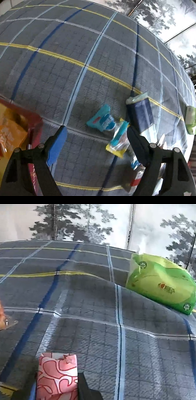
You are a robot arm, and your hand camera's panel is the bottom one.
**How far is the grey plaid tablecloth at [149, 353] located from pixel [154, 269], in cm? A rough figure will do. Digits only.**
15

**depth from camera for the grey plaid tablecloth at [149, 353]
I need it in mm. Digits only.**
166

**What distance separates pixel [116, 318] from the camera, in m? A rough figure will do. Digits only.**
0.20

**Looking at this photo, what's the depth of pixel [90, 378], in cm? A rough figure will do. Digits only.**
13

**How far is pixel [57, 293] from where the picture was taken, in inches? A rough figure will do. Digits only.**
9

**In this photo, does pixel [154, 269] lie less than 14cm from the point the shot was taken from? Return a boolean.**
False

